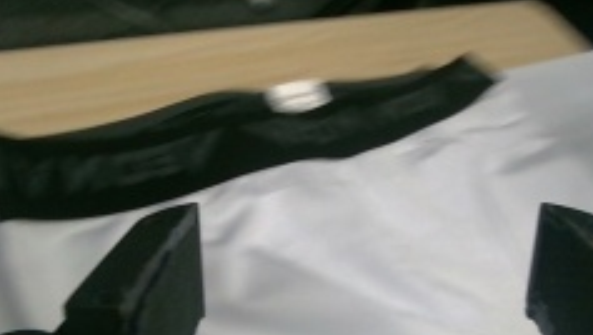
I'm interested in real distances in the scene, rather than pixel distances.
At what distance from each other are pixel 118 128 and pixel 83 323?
0.199 m

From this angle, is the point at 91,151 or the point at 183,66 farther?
the point at 183,66

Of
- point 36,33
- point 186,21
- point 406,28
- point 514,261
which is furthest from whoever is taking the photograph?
point 186,21

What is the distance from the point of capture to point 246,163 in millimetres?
258

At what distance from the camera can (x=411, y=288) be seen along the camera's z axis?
25.0 centimetres

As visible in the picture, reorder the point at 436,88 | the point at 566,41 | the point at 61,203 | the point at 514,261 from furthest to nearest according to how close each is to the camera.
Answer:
the point at 566,41 > the point at 436,88 > the point at 514,261 > the point at 61,203

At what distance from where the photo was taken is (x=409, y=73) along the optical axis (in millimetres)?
355

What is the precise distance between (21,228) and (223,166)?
0.284 feet

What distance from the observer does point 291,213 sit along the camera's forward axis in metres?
0.251

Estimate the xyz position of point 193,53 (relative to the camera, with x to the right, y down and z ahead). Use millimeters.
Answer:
(-58, -64, 315)

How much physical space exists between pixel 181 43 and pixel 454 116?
17.1 cm

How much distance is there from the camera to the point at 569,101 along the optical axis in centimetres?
40.4

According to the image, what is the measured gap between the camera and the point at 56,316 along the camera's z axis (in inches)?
7.58

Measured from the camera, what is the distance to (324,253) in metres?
0.245

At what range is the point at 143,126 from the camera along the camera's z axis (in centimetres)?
25.3

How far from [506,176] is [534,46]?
0.187 meters

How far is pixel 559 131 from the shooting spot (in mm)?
373

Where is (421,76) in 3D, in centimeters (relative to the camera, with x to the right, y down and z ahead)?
(8.2, -5.9, 35.8)

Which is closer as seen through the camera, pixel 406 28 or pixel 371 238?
pixel 371 238

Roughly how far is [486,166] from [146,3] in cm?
126.0

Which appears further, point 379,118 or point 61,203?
point 379,118

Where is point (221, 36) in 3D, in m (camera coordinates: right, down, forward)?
(-0.044, -0.078, 0.334)

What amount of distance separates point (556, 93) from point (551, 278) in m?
0.357
